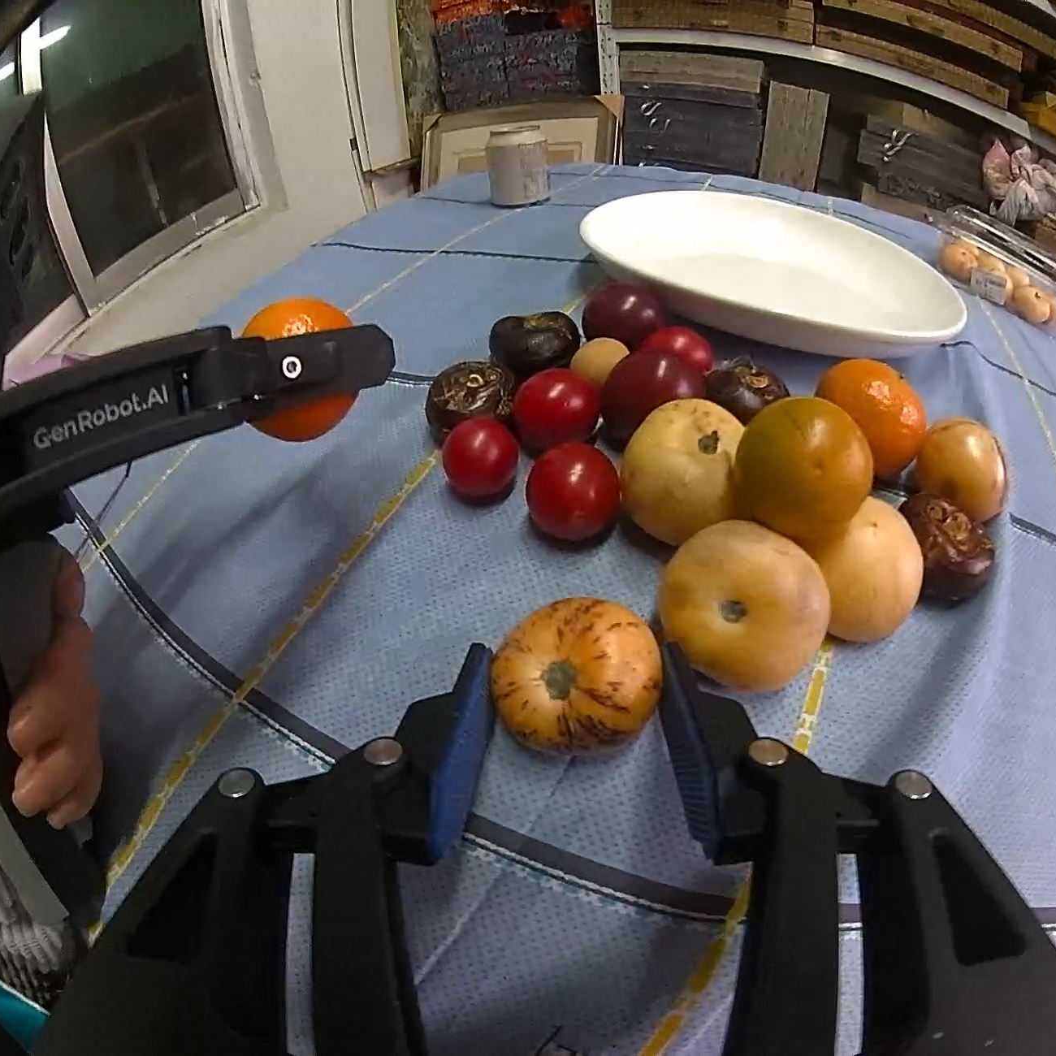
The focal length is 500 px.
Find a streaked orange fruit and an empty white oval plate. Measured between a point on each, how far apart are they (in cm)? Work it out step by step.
Streaked orange fruit: at (576, 675), depth ≈ 10.4 cm
Empty white oval plate: at (776, 267), depth ≈ 29.8 cm
Difference across the image ≈ 26.4 cm
Depth difference = 29.8 − 10.4 = 19.4 cm
Straight-line distance = √(difference across the image² + depth difference²) = √(26.4² + 19.4²) = 32.8 cm
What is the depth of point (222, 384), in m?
0.068
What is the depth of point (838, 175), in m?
1.046
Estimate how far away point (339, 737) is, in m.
0.124
